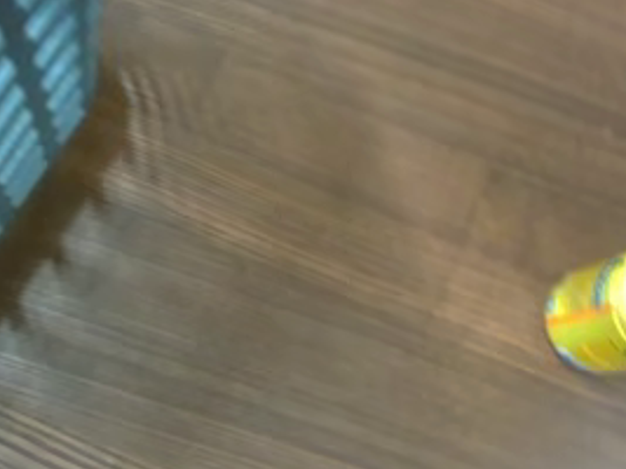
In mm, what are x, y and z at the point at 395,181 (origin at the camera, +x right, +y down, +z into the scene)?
(45, -29, 430)

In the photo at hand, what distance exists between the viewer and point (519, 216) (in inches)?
17.23

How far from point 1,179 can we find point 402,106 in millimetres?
233

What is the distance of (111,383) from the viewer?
0.38 metres

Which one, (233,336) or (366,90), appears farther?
(366,90)

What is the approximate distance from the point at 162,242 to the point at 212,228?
0.03 meters

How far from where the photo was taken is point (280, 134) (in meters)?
0.43

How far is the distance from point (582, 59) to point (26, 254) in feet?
1.11

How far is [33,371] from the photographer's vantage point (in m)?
0.38

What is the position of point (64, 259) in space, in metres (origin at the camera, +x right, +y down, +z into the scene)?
(-0.130, 0.013, 0.390)

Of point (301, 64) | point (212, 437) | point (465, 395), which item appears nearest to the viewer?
point (212, 437)

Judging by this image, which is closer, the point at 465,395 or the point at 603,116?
the point at 465,395

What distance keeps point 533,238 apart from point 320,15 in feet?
0.58

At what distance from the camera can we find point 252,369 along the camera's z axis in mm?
393

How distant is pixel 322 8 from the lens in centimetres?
44.8

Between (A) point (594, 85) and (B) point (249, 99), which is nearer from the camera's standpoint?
(B) point (249, 99)

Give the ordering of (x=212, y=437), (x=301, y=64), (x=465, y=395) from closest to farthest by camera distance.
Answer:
(x=212, y=437), (x=465, y=395), (x=301, y=64)

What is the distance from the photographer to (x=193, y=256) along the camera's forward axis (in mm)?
402

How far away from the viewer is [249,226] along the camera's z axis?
41.1 cm

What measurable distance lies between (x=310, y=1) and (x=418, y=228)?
14.7cm

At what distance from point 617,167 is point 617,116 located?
3.2 cm

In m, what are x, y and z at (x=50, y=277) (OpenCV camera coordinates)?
(-0.136, 0.023, 0.387)

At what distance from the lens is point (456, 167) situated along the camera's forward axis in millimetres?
438
